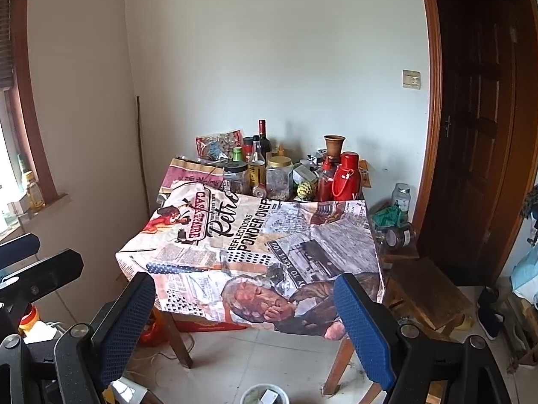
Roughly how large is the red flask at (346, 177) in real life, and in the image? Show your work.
Real size ≈ 16.8 cm
Endpoints: (346, 151), (346, 200)
Size in pixels = 200 − 151 = 49 px
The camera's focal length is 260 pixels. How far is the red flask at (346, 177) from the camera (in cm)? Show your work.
Distance from the camera = focal length × real size / size in pixels = 260 × 16.8 / 49 = 89.1 cm
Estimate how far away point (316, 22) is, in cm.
89.7
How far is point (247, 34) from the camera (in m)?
1.008
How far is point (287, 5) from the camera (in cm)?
89.2
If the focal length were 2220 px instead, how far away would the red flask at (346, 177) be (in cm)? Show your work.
Distance from the camera = focal length × real size / size in pixels = 2220 × 16.8 / 49 = 761.1 cm
